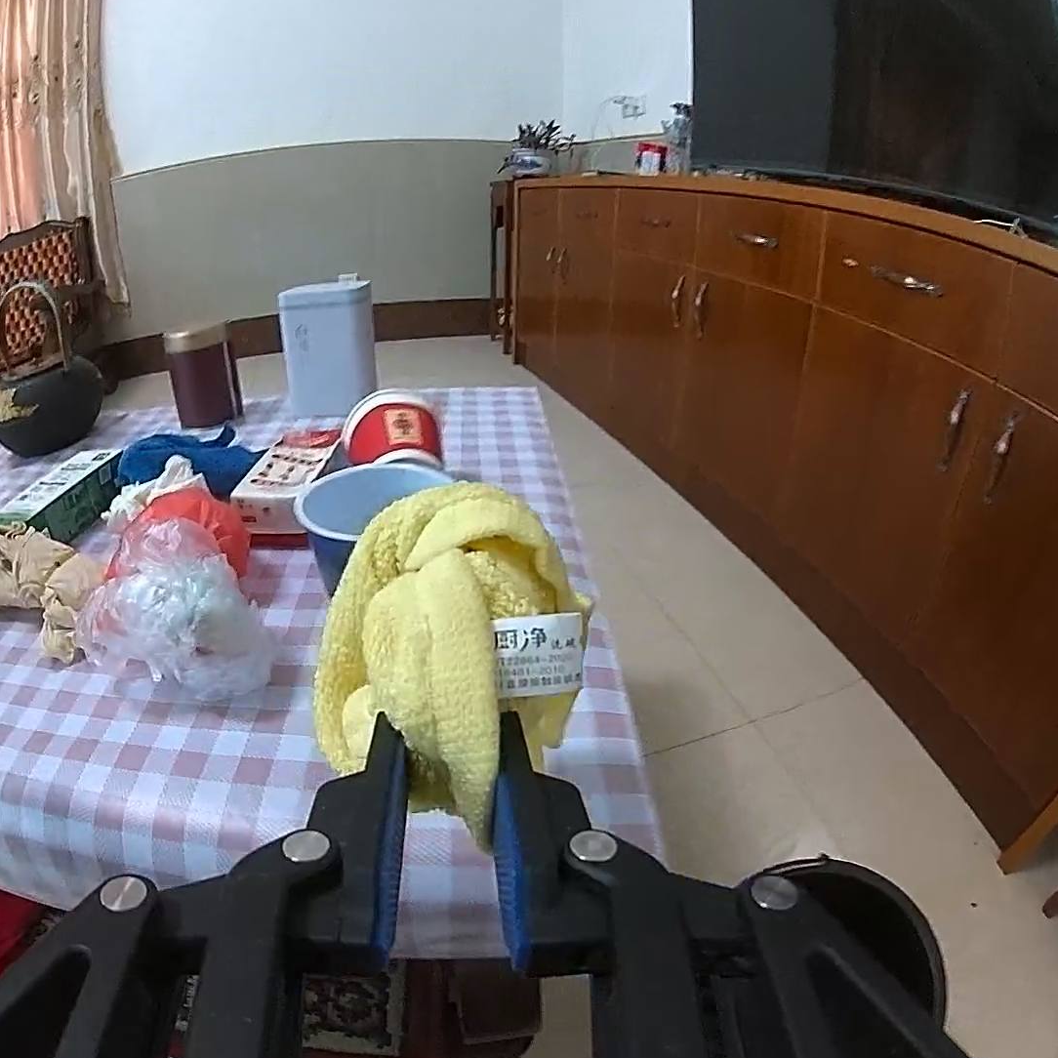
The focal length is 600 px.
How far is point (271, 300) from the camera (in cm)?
242.4
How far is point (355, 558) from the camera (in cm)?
13.7
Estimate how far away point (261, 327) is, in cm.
247.4
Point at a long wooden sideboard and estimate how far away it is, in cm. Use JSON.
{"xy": [801, 322], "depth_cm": 83.8}
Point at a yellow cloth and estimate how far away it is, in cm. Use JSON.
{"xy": [454, 559], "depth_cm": 11.9}
